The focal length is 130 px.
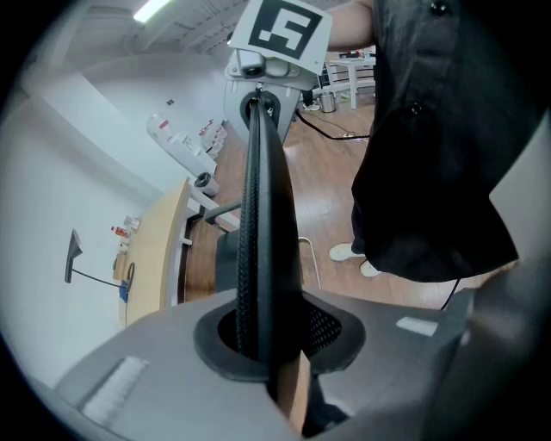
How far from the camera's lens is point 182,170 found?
1.51 metres

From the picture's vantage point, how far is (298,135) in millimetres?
1668

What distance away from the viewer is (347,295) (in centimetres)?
77.0

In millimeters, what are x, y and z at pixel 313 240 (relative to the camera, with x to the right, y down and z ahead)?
(313, 178, 1020)

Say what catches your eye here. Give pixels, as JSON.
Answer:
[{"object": "ceiling light strip", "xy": [157, 9]}]

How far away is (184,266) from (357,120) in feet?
10.38

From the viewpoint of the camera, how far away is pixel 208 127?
2241 mm

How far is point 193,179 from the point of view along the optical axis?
1705 millimetres

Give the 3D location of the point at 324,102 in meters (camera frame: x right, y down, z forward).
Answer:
(0.802, -1.913, 1.629)

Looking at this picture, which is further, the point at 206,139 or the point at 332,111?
the point at 206,139

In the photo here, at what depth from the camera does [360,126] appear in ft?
4.38

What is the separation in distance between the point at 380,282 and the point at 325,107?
2.52m

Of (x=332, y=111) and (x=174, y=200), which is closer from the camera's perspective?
(x=174, y=200)

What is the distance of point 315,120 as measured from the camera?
1717 mm

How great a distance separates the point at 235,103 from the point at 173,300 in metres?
1.92

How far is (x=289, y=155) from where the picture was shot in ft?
5.08

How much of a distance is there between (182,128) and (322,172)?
2662 mm
